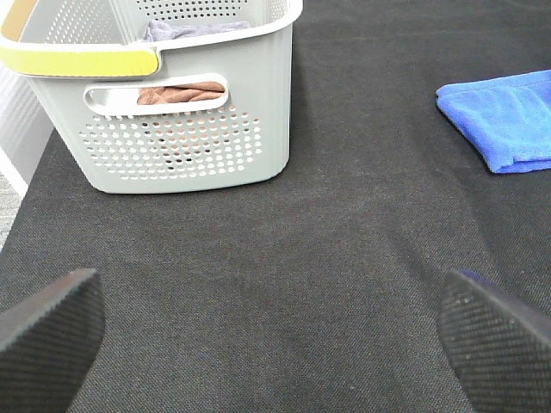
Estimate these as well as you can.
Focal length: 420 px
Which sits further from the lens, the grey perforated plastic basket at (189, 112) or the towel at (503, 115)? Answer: The towel is further.
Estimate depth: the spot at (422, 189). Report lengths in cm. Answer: Approximately 42.9 cm.
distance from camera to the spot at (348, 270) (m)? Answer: Roughly 0.376 m.
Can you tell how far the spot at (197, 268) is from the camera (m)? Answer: Maybe 0.387 m.
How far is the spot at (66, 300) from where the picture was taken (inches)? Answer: 3.8 in, roughly.
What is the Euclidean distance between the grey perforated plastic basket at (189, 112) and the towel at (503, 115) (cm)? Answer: Best guess: 33.8 cm.
